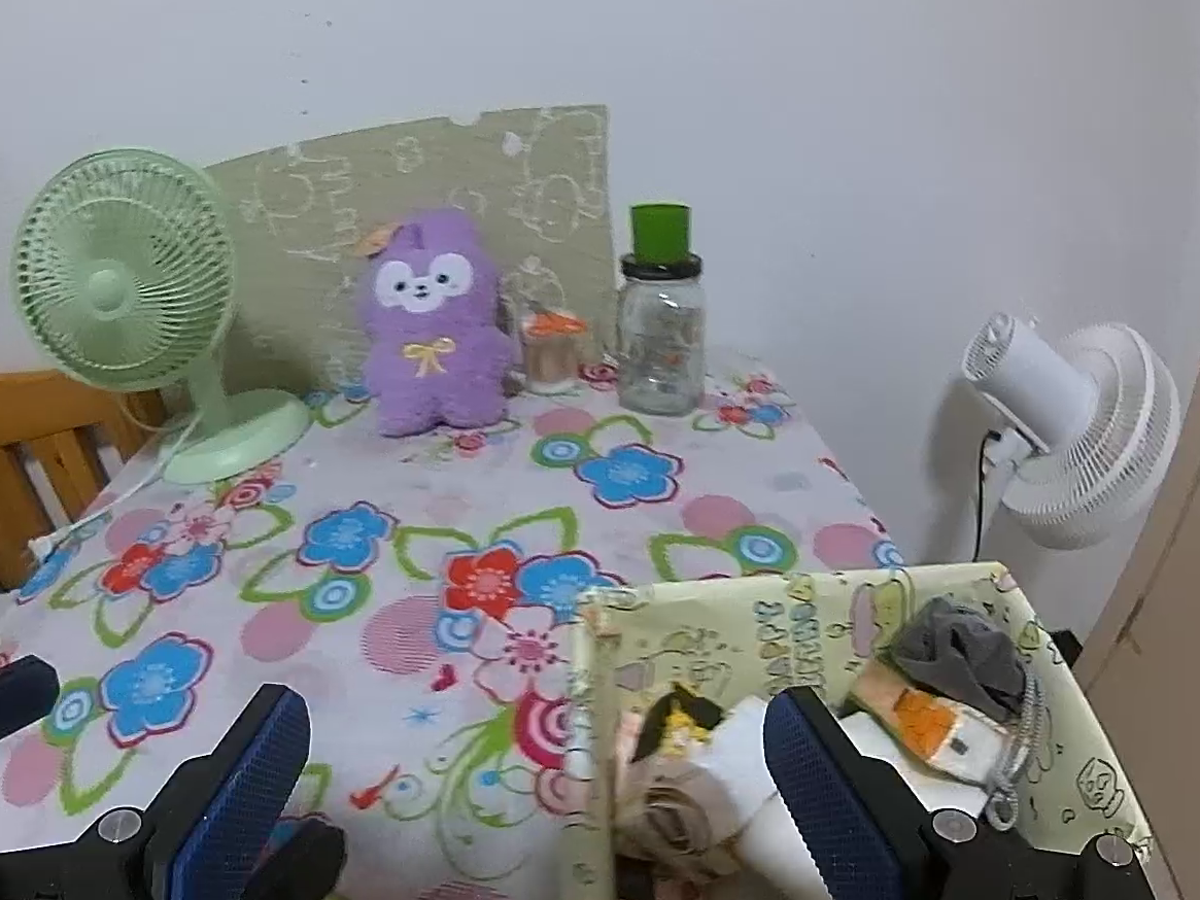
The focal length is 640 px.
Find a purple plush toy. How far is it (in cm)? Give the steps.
Position in the image: (439, 356)
Opposite edges: (364, 327), (496, 313)
Size in pixels = √((496 − 364)² + (327 − 313)²) = 133 px
Physical size ≈ 12.3 cm
Depth = focal length × physical size ÷ size in pixels = 640 × 12.3 ÷ 133 = 59.2 cm
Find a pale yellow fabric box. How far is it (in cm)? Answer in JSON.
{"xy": [772, 631], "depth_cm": 24.1}
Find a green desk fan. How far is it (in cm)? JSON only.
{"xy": [125, 254], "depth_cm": 38.3}
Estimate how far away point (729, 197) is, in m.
0.580
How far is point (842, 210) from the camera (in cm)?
58.0
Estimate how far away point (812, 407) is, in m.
0.722
